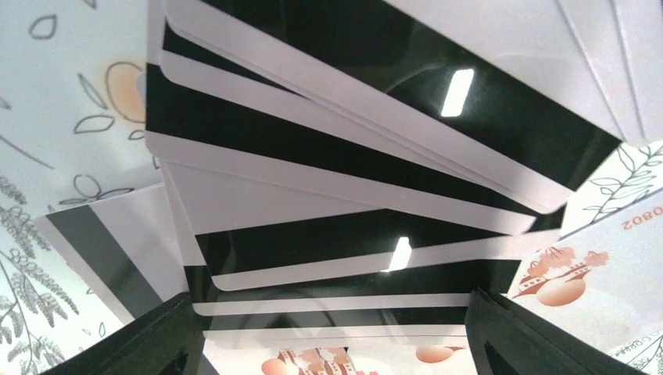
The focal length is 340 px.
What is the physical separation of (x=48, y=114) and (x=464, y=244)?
0.098 metres

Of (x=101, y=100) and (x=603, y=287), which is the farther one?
(x=603, y=287)

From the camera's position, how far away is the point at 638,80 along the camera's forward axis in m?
0.061

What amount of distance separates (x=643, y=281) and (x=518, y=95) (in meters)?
0.076

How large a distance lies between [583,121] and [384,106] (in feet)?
0.129

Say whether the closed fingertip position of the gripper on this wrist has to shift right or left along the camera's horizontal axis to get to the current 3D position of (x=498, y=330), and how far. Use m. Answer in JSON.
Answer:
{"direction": "right", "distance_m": 0.039}

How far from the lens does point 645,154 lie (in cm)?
7.3

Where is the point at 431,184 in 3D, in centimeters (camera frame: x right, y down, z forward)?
(2.1, -0.1, 7.1)

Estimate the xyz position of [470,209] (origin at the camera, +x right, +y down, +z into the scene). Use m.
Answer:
(0.031, 0.004, 0.075)

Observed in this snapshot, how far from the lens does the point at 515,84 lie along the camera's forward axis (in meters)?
0.061

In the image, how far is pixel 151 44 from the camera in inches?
2.28

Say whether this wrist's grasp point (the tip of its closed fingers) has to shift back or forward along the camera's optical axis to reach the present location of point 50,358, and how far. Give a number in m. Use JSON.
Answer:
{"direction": "forward", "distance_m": 0.031}

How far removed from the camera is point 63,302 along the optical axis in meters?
0.108

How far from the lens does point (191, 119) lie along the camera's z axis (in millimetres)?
64

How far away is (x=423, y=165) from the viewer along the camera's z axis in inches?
2.70

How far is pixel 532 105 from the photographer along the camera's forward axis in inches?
2.46

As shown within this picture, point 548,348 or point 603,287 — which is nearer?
point 548,348

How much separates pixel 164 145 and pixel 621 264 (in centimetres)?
11.9

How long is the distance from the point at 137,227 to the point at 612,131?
4.30 inches

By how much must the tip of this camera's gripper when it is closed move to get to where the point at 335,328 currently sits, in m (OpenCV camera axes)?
(-0.001, 0.007, 0.003)

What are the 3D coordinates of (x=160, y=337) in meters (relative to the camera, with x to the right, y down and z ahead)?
(-0.040, 0.034, 0.078)

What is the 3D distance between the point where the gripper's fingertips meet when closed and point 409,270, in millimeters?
24

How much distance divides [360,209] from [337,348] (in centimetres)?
5.5

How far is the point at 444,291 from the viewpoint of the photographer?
0.089m
